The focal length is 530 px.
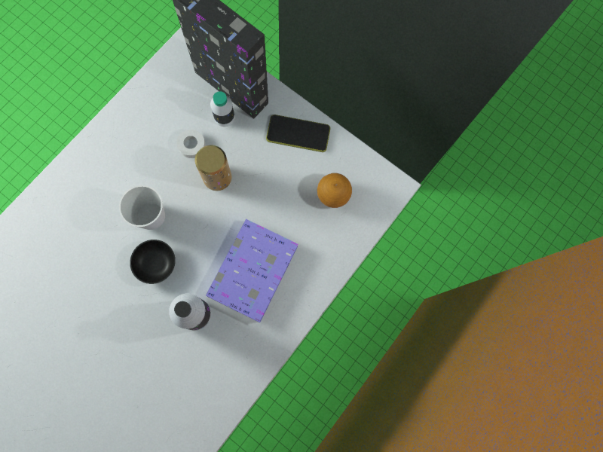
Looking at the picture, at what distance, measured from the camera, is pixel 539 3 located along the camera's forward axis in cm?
106.3

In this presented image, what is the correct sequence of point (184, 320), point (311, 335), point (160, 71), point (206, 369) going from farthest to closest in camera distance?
point (311, 335)
point (160, 71)
point (206, 369)
point (184, 320)

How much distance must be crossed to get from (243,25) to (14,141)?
1.625 meters

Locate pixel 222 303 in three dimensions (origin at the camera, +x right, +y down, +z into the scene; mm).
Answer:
(-168, 165, 1130)

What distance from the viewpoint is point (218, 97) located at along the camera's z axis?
1.157 metres

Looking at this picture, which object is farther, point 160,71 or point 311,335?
point 311,335

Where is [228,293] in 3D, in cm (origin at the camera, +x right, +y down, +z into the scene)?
(-15.7, 14.4, 113.5)

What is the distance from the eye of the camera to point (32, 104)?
2241mm

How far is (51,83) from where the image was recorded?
2.265 meters

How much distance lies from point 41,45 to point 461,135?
186.2cm

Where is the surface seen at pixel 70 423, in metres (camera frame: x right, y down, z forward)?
(-0.475, 0.407, 1.090)

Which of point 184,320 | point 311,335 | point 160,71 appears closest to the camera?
point 184,320

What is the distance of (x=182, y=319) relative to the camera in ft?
3.329

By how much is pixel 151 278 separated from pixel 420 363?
77.4cm

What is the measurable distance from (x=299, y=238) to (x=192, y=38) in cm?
48.2

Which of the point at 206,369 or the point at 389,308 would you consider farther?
the point at 389,308

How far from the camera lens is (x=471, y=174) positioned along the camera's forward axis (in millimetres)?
2239

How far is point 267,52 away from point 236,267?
1.462m

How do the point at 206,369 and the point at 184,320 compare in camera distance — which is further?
the point at 206,369

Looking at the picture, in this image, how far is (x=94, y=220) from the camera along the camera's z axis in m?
1.188

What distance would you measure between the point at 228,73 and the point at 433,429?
83.3cm

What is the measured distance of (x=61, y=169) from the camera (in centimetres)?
121.2

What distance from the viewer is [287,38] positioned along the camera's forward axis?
1865 millimetres
